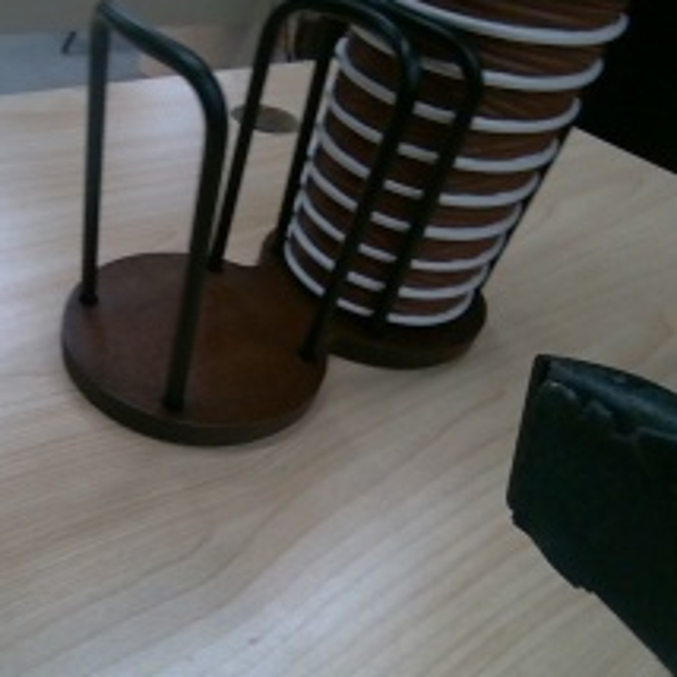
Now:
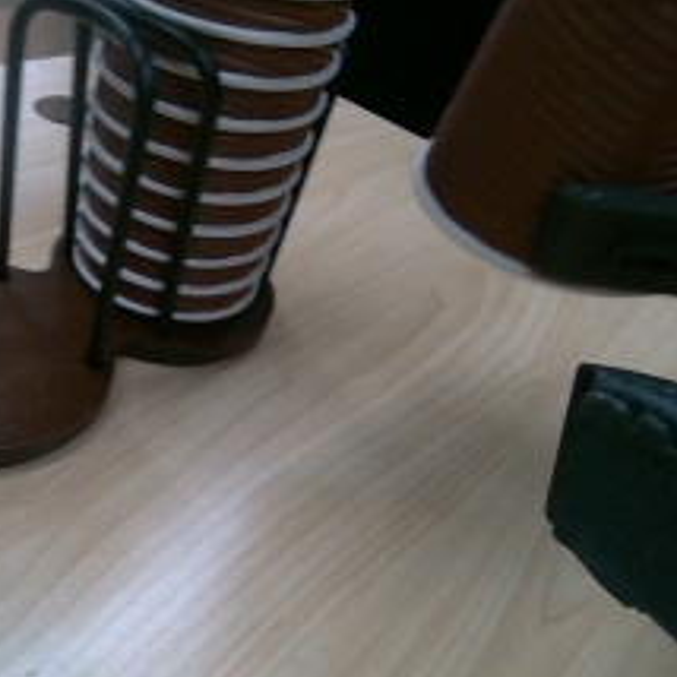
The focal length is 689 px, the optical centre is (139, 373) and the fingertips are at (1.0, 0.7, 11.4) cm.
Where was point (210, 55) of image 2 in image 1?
[476, 53]
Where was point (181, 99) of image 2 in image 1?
[438, 99]
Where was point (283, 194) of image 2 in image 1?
[518, 200]
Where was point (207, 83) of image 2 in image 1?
[469, 83]
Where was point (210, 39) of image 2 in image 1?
[474, 37]
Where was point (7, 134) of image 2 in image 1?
[245, 130]
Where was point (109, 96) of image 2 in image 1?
[354, 97]
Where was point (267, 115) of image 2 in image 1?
[521, 115]
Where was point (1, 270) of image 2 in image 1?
[215, 262]
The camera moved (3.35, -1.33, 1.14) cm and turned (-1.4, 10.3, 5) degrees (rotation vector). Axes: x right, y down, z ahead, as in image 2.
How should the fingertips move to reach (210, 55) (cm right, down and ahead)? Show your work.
In image 1: (476, 53)
Lens distortion: small
With the camera's turn undone = (476, 53) rotated by (1.4, -10.3, -5) degrees = (309, 32)
Parallax in x = 309 - 210 = 99 px
Pixels from centre = 309 - 139 = 170 px
Depth = (focal length * move right - pixels from centre * move ahead) / parallax = (689 * 3.35 - 170 * 1.14) / 99 = (2308.15 - 193.8) / 99 = 2114.35 / 99 = 21.4 cm
Right of the camera = (x - centre x) * depth / focal length = (210 - 139) * 21.4 / 689 = 2.2 cm
Down from the camera = (y - centre y) * depth / focal length = (55 - 373) * 21.4 / 689 = -9.9 cm
Offset = (right, down, depth) - fingertips = (2.2, -9.9, 21.4) - (1.0, 0.7, 11.4) = (1.2, -10.6, 10.0) cm
Between the fingers? no
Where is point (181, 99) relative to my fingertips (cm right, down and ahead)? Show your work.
In image 1: (438, 99)
Lens distortion: small
With the camera's turn undone = (438, 99) rotated by (1.4, -10.3, -5) degrees = (278, 76)
Parallax in x = 278 - 181 = 97 px
Pixels from centre = 278 - 139 = 139 px
Depth = (focal length * move right - pixels from centre * move ahead) / parallax = (689 * 3.35 - 139 * 1.14) / 97 = (2308.15 - 158.46) / 97 = 2149.69 / 97 = 22.2 cm
Right of the camera = (x - centre x) * depth / focal length = (181 - 139) * 22.2 / 689 = 1.4 cm
Down from the camera = (y - centre y) * depth / focal length = (99 - 373) * 22.2 / 689 = -8.8 cm
Offset = (right, down, depth) - fingertips = (1.4, -8.8, 22.2) - (1.0, 0.7, 11.4) = (0.4, -9.5, 10.8) cm
Between the fingers? no
